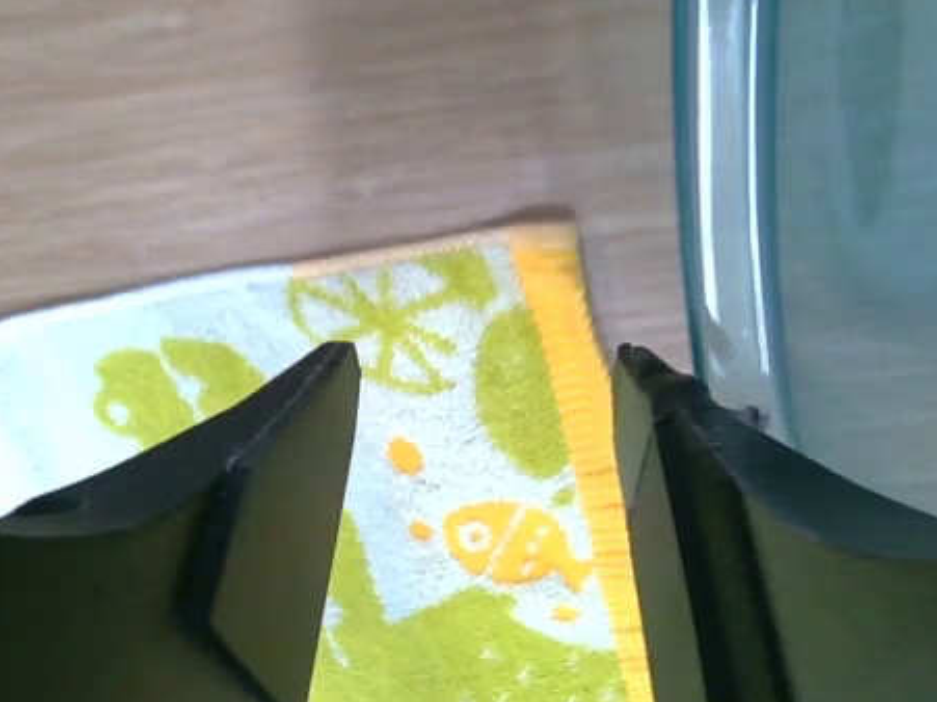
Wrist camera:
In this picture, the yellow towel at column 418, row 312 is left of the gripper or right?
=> Left
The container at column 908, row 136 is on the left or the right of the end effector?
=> Right
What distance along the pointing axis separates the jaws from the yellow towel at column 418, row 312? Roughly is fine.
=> 5 centimeters
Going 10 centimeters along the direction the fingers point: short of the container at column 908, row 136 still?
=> No
